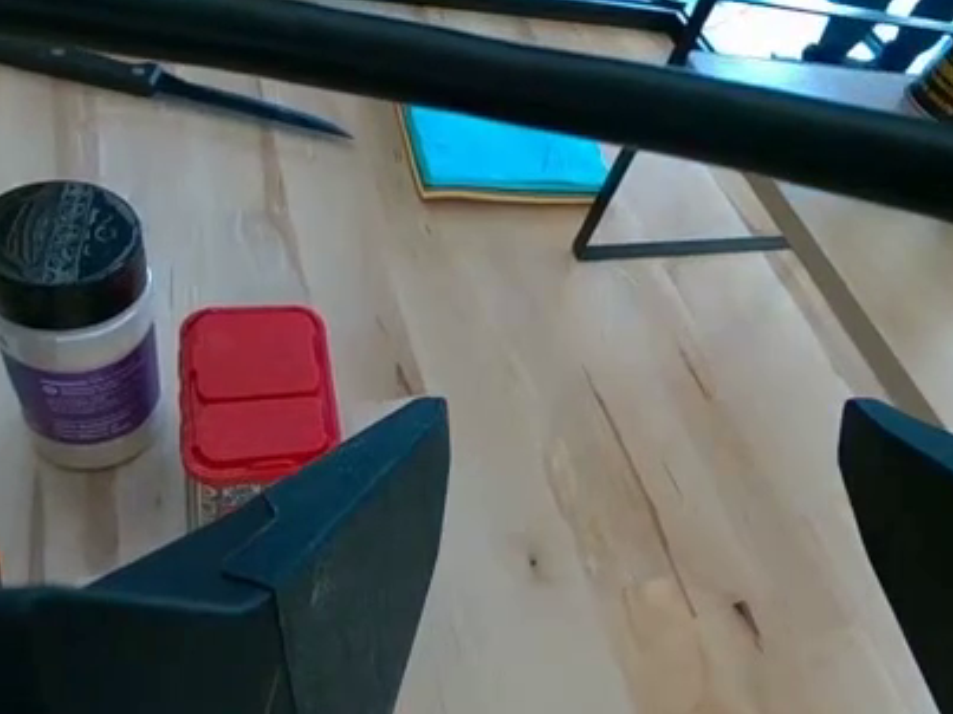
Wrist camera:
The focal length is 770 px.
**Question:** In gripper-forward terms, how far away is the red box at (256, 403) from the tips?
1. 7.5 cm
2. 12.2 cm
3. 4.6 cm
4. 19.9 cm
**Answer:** 2

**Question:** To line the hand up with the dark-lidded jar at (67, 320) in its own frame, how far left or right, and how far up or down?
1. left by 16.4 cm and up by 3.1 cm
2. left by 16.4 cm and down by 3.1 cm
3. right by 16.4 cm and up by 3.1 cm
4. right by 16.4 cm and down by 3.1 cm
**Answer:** 2

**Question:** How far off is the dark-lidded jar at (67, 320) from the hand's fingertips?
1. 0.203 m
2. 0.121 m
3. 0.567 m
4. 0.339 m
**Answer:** 1

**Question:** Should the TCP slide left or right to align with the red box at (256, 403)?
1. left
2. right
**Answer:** 1

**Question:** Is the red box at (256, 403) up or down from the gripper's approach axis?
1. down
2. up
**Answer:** 1

